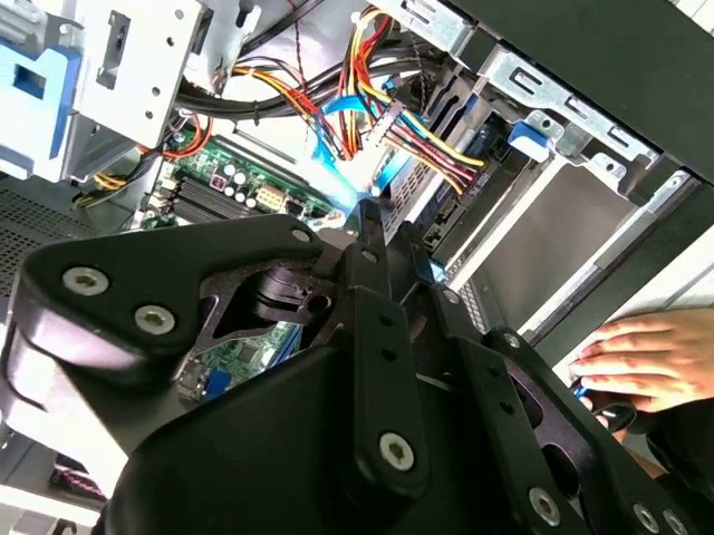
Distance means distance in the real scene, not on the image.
Operator: distance from pixel (173, 206) to pixel (112, 37)?
Robot: 7.8 inches
Operator: How far is pixel (173, 206) from where the picture was taken?
Robot: 13.8 inches
Operator: How far apart, point to point, are pixel (676, 309) and pixel (136, 333)?
Robot: 19.5 inches
Operator: Please report the distance between the lens and pixel (112, 37).
Robot: 6.4 inches
Operator: How far off is pixel (50, 450) from whoever took this picture?
Robot: 13.4 inches
Operator: Find the distance between pixel (269, 20) and the camera.
Robot: 11.7 inches
Operator: closer one? pixel (136, 333) / pixel (676, 309)
Robot: Pixel (136, 333)
